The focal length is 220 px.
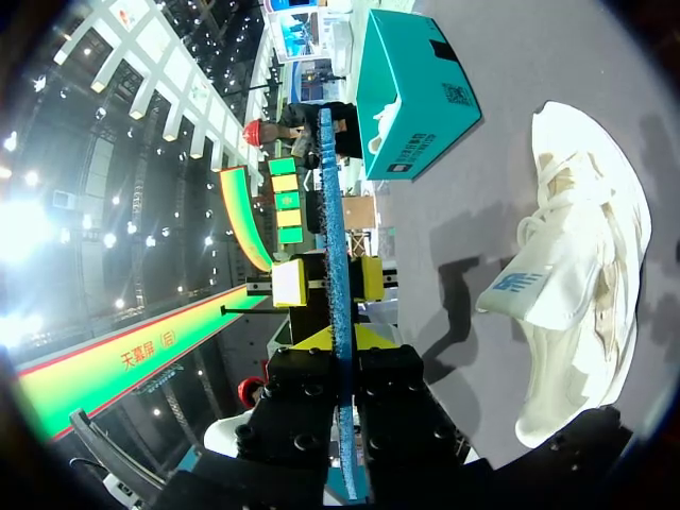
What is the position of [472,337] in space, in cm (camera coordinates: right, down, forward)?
(24.2, 17.5, 35.1)

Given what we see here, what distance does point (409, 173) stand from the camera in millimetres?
565

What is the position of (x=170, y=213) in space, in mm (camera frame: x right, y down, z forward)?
(-4553, -830, 4568)

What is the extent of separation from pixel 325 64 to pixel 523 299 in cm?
835.9

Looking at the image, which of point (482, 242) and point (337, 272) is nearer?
point (337, 272)

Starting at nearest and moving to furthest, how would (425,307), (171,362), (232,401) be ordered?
(425,307) < (171,362) < (232,401)

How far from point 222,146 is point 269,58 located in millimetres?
4347

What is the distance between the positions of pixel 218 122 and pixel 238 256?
15.960ft

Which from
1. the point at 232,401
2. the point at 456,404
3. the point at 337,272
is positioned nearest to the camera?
the point at 337,272

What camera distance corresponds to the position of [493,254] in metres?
0.296

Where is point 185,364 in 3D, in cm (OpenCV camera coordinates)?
(-433.2, 327.5, 433.6)

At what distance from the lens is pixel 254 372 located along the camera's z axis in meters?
6.411

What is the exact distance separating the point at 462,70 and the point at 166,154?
655.0 centimetres

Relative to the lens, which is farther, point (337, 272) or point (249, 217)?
point (249, 217)

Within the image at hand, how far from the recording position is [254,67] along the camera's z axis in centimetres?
632.2

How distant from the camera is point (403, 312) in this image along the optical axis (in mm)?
820

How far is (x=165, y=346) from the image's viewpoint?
3610mm

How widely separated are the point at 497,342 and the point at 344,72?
20.817 feet

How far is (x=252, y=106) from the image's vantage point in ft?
22.640

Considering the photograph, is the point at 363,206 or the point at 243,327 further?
the point at 243,327

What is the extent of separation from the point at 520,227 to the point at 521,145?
16.5 centimetres

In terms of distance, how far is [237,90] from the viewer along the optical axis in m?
6.379

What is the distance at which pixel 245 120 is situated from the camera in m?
6.935
